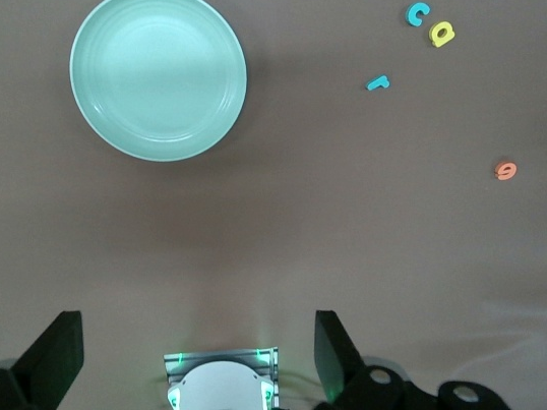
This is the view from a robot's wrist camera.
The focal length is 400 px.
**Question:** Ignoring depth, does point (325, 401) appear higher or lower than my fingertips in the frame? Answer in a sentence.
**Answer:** Point (325, 401) is lower in the frame.

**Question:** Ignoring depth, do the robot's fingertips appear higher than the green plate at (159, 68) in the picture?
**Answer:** No.

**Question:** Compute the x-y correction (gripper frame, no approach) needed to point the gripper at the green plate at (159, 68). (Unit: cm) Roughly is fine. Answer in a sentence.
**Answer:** The alignment correction needed for the green plate at (159, 68) in the gripper's frame is 7cm left and 15cm up.

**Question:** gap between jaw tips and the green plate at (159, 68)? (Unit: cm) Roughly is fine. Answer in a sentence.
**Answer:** From the fingertips, the distance to the green plate comes to 35cm.

